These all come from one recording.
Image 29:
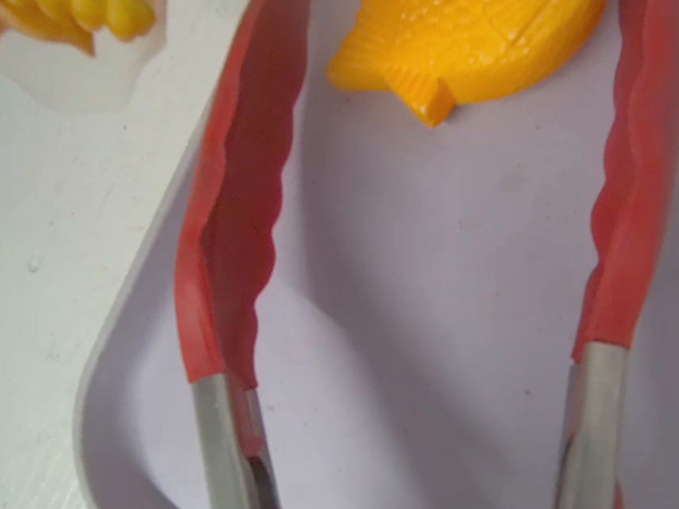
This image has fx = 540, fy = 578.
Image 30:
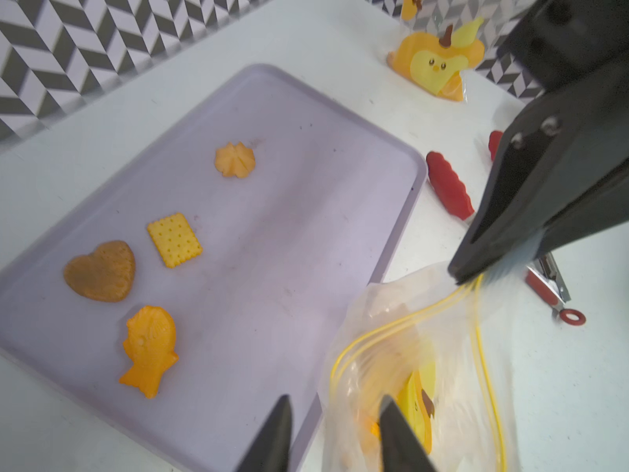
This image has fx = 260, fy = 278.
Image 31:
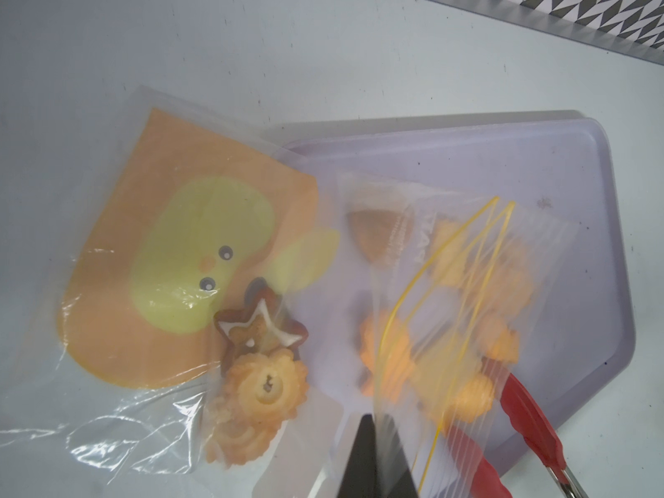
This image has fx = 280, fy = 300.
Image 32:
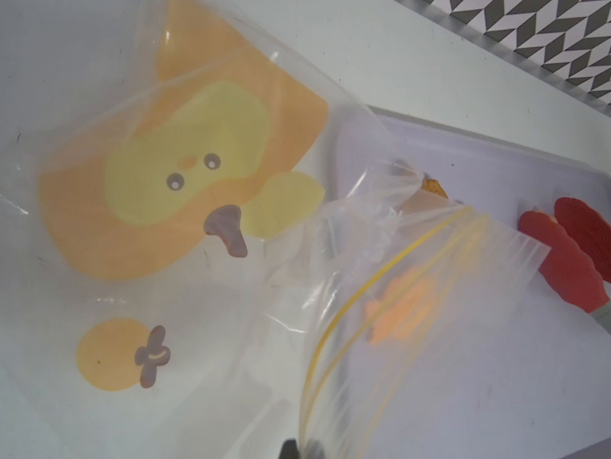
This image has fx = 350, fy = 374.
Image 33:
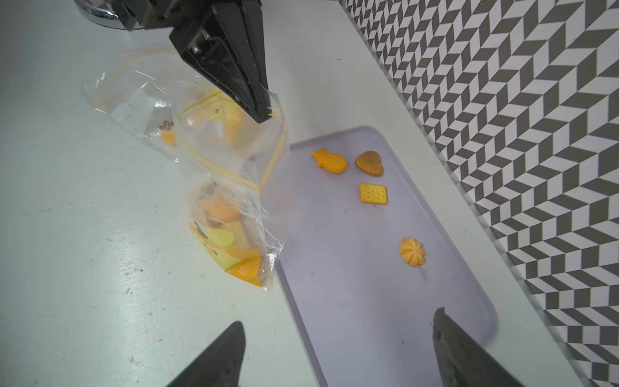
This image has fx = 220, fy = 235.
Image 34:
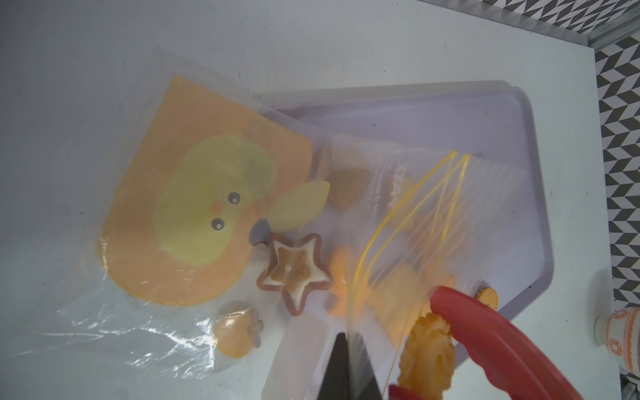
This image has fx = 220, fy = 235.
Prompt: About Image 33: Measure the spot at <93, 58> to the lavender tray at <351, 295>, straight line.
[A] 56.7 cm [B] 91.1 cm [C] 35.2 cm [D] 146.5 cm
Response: A

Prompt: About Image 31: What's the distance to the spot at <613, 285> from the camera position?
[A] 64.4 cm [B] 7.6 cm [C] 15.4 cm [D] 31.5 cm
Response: D

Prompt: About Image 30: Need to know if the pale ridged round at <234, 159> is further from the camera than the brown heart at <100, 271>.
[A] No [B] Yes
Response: B

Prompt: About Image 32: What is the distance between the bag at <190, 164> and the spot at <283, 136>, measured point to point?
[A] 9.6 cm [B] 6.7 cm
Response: B

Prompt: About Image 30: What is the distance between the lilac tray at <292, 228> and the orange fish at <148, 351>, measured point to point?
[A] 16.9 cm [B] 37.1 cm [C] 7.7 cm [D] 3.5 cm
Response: A

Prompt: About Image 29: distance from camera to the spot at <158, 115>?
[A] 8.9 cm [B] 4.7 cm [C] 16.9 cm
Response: C

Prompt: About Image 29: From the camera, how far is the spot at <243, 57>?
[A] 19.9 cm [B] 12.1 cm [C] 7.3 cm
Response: B

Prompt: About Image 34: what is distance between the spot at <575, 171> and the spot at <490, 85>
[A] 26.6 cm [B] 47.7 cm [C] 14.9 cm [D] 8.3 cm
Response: A

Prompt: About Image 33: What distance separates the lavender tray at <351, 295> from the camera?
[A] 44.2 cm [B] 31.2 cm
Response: B

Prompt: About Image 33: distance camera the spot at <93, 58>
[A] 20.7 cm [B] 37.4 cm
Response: B

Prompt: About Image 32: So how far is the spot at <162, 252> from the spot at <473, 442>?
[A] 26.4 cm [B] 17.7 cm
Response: A

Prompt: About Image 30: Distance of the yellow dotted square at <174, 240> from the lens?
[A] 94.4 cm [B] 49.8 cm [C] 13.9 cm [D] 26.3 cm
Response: D

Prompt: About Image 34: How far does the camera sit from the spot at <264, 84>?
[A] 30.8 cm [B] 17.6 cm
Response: B

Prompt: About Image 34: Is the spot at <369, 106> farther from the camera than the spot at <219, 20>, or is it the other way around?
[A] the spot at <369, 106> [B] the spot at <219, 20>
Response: A

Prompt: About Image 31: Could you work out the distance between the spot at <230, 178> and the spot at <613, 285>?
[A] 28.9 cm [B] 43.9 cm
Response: B

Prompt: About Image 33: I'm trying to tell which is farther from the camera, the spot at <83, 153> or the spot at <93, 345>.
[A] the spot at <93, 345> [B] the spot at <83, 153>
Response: B

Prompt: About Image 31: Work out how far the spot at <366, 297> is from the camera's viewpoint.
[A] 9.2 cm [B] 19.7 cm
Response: B

